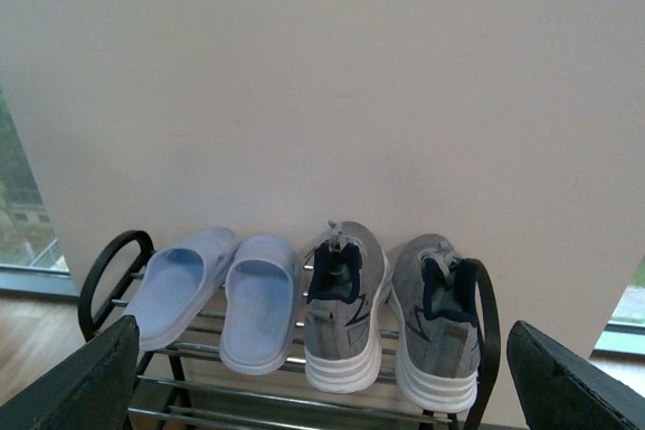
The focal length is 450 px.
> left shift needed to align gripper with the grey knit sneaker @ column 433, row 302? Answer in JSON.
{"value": false}
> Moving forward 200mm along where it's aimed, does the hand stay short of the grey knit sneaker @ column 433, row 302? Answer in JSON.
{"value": true}
